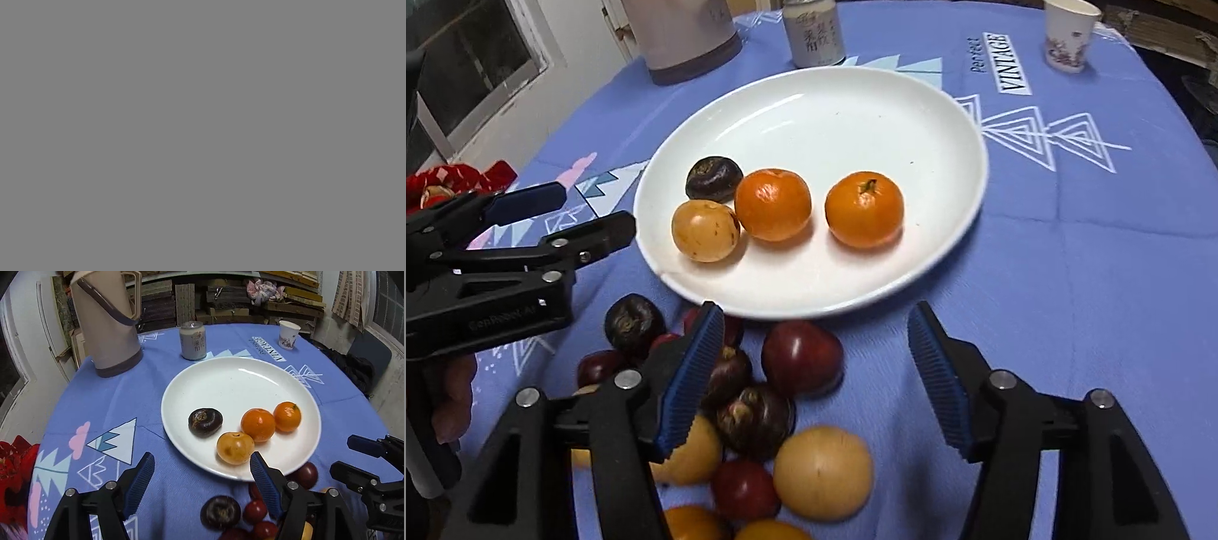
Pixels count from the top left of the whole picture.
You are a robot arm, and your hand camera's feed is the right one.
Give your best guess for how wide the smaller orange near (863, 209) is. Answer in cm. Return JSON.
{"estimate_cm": 4.5}

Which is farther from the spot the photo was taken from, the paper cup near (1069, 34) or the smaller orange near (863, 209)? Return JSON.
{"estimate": "paper cup"}

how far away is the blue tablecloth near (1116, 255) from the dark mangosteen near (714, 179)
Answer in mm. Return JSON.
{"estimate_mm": 291}

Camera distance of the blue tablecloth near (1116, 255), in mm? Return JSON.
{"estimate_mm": 179}

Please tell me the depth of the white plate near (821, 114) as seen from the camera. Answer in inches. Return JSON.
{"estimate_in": 12.9}

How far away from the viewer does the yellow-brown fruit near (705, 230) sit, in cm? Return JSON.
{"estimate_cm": 20.7}

